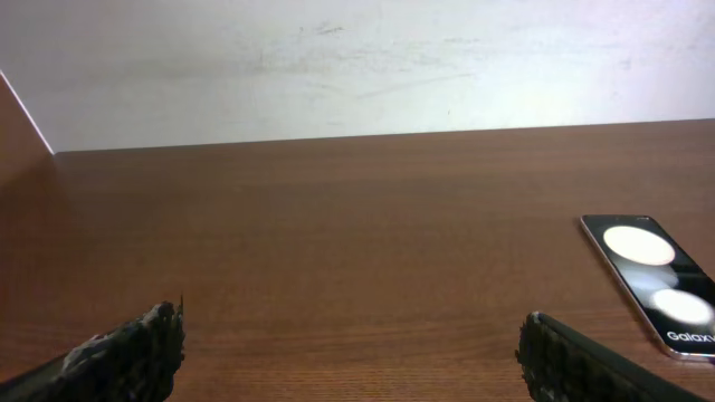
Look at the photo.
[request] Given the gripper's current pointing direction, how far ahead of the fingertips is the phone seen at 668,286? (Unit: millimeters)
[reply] 172
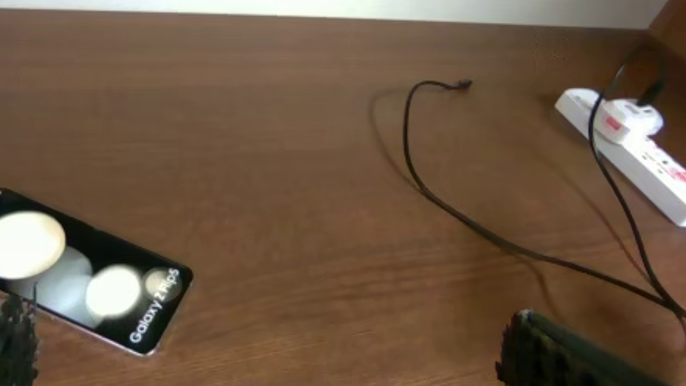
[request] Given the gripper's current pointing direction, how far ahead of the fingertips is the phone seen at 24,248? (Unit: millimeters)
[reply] 215
